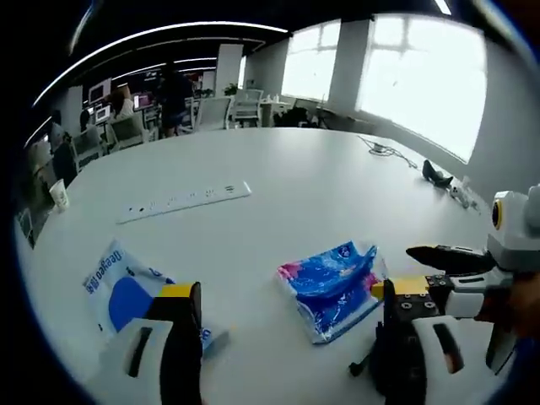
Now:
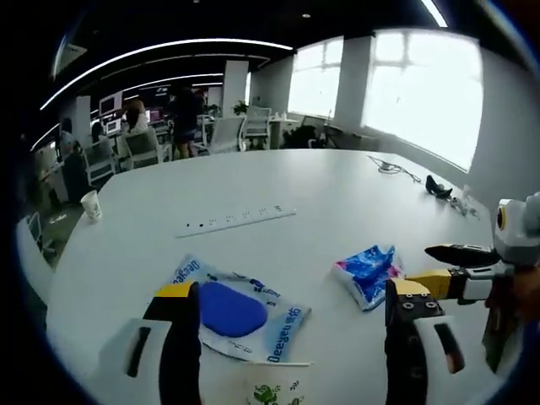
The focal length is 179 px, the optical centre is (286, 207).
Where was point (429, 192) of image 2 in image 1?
[427, 179]
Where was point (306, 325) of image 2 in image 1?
[221, 353]
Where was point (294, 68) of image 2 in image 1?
[289, 51]
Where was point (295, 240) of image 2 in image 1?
[238, 229]
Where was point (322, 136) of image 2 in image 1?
[314, 119]
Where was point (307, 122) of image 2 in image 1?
[299, 105]
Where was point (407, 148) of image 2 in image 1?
[404, 133]
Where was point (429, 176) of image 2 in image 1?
[426, 162]
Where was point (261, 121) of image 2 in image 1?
[251, 104]
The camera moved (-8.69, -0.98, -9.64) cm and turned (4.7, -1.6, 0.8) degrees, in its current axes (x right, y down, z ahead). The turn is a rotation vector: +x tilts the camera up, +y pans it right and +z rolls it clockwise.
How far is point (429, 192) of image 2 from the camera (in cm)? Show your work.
Same point in image 1: (427, 179)
Lens distortion: too large to triangulate
Estimated depth ~ 73.8 cm
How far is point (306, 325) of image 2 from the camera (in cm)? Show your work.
Same point in image 1: (221, 353)
Lens distortion: too large to triangulate
Estimated depth ~ 21.3 cm
